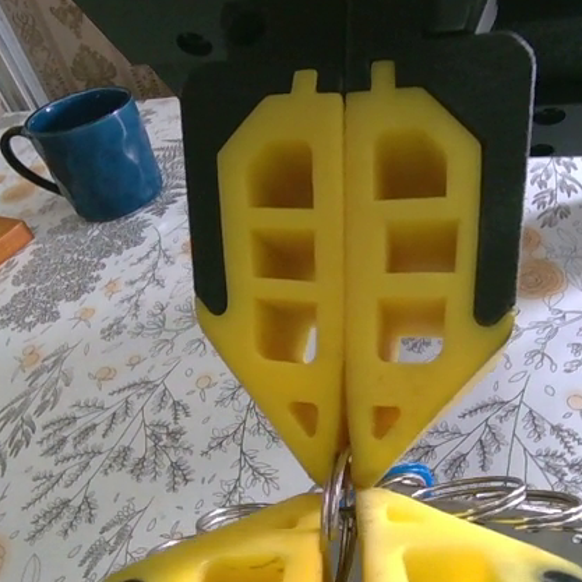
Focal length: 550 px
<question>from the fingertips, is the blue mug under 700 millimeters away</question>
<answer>Yep.</answer>
